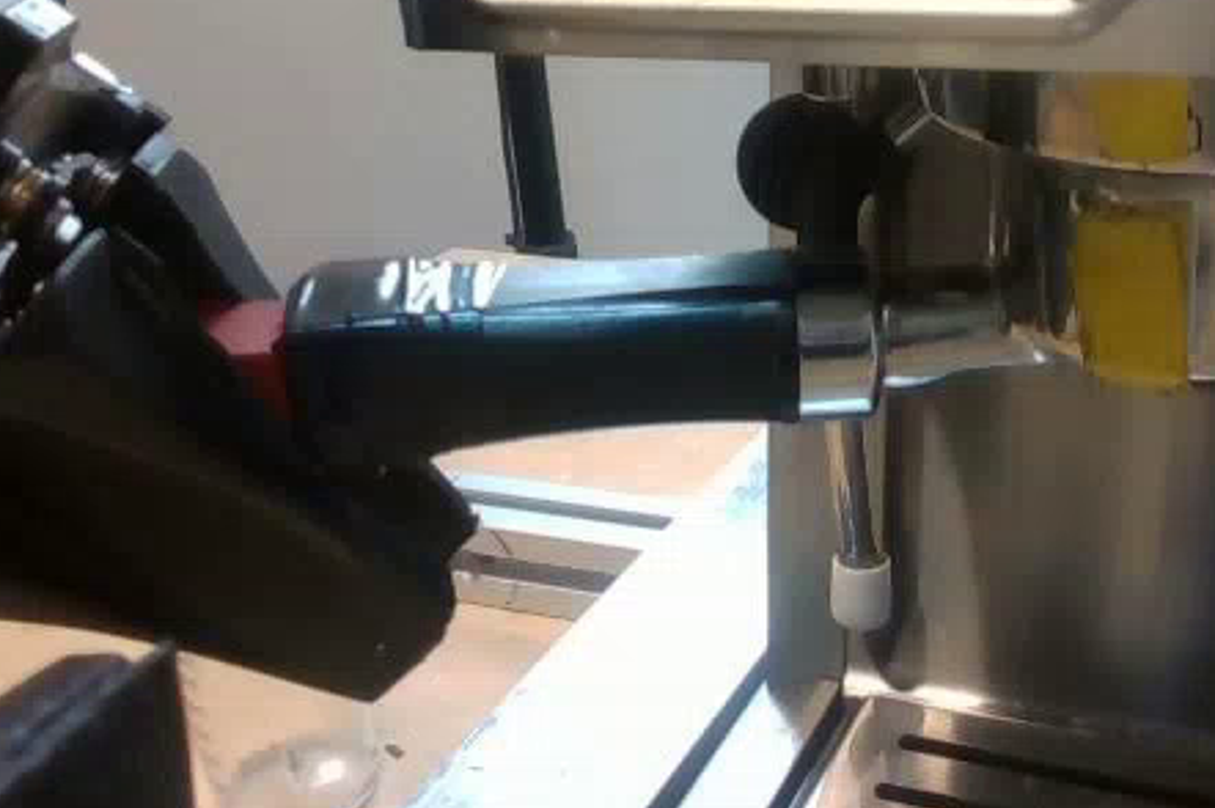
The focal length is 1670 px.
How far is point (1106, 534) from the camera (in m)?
0.344
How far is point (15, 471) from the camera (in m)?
0.225
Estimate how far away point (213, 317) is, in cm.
24.2
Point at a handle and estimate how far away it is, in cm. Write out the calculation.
Position in the image: (413, 358)
Edges: (284, 364), (795, 350)
Span in pixels = sqrt((795 - 284)^2 + (364 - 350)^2) = 511 px
True span: about 7.1 cm
Depth = focal length * true span / span in pixels = 1670 * 7.1 / 511 = 23.2 cm
